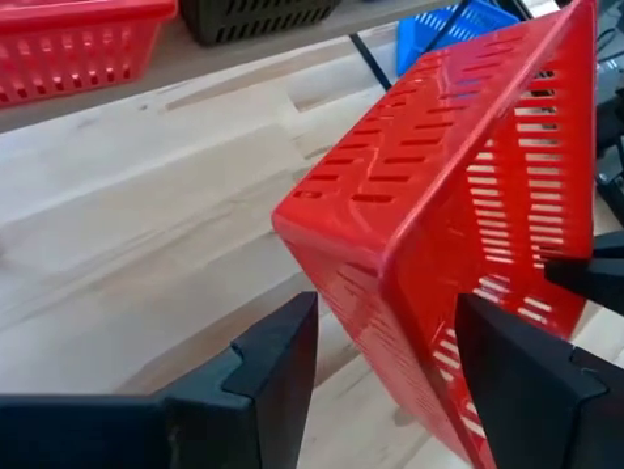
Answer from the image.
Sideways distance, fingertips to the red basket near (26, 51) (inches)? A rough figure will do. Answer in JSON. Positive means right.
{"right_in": -5}
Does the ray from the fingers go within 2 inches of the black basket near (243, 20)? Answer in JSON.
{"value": false}
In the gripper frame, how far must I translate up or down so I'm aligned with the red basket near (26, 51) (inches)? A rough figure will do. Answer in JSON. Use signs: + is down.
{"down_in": -3}
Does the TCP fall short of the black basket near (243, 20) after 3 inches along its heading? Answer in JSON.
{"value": true}
